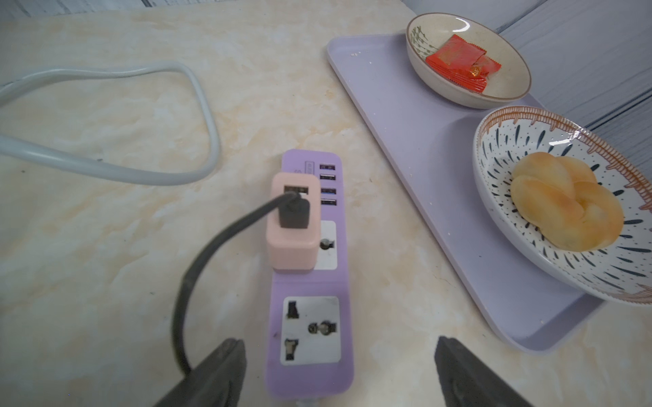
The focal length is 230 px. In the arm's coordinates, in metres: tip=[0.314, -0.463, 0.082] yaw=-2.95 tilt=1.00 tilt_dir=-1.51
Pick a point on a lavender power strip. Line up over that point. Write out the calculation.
Lavender power strip: pixel (310, 317)
Where the gripper would land: (314, 340)
Error right in the picture: about -0.003 m
Error up in the picture: about 0.012 m
Picture right, in the arm's axes = (cos(yaw), sin(yaw)) = (cos(-2.95), sin(-2.95)) = (-0.982, -0.190)
Picture up, in the arm's axes = (-sin(yaw), cos(yaw)) = (0.190, -0.982)
Move = error right * picture right + error up * picture up = -0.003 * (-0.982, -0.190) + 0.012 * (0.190, -0.982) = (0.005, -0.011) m
Goal = tip + move = (0.314, -0.463) + (0.005, -0.011) = (0.319, -0.474) m
Distance to move = sqrt(0.005^2 + (-0.011)^2) = 0.012 m
Lined up before moving (within 0.02 m)? 0.012 < 0.02, so yes
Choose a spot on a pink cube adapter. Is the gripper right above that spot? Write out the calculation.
Pink cube adapter: pixel (293, 248)
Where the gripper would land: (314, 340)
Error right in the picture: about -0.017 m
Error up in the picture: about 0.039 m
Picture right, in the arm's axes = (cos(yaw), sin(yaw)) = (cos(-2.95), sin(-2.95)) = (-0.982, -0.190)
Picture up, in the arm's axes = (-sin(yaw), cos(yaw)) = (0.190, -0.982)
Move = error right * picture right + error up * picture up = -0.017 * (-0.982, -0.190) + 0.039 * (0.190, -0.982) = (0.024, -0.035) m
Goal = tip + move = (0.314, -0.463) + (0.024, -0.035) = (0.338, -0.498) m
Distance to move = sqrt(0.024^2 + (-0.035)^2) = 0.042 m
Lined up (within 0.02 m)? 0.042 >= 0.02, so no
